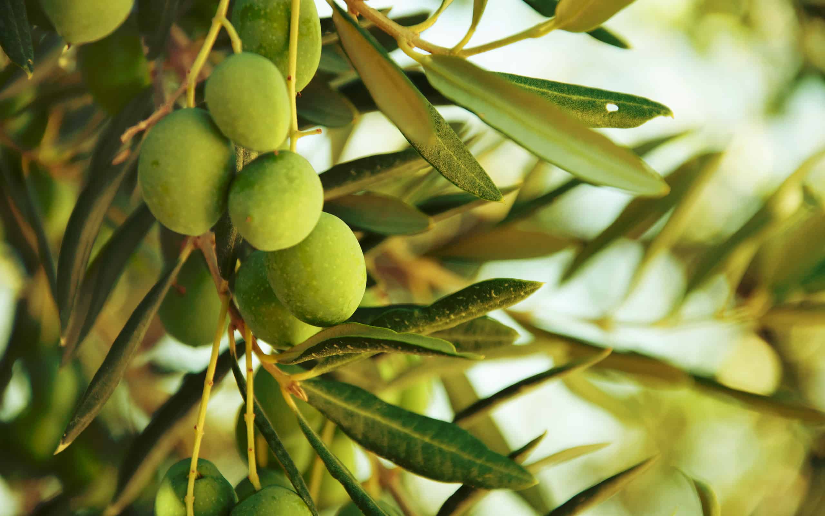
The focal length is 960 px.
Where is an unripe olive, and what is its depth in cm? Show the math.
Location: (186, 171)
Endpoints: (184, 110), (187, 234)
Span in the image = √((187 − 184)² + (234 − 110)²) = 124 px
Real span ≈ 2.3 cm
Depth = focal length × real span ÷ span in the image = 960 × 2.3 ÷ 124 = 17.8 cm
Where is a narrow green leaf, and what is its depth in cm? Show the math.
Location: (542, 127)
Endpoints: (421, 60), (663, 194)
Span in the image = √((663 − 421)² + (194 − 60)²) = 277 px
Real span ≈ 5.1 cm
Depth = focal length × real span ÷ span in the image = 960 × 5.1 ÷ 277 = 17.7 cm
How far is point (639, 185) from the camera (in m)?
0.17
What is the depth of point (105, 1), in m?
0.21
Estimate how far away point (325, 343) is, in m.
0.20
